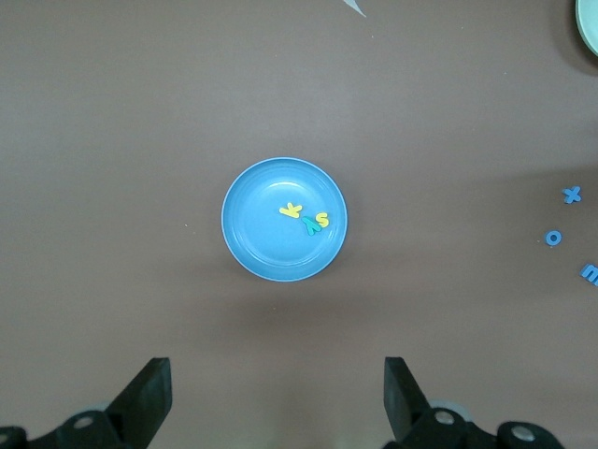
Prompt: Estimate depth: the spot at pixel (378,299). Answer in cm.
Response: 61.2 centimeters

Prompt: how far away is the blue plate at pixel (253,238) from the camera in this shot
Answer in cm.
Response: 58.9 centimeters

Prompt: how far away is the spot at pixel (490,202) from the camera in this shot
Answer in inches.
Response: 23.1 inches

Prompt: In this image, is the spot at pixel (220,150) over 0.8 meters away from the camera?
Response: no

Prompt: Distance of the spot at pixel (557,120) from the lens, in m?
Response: 0.568 meters

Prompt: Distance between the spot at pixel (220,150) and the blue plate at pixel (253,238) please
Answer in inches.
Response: 5.9 inches

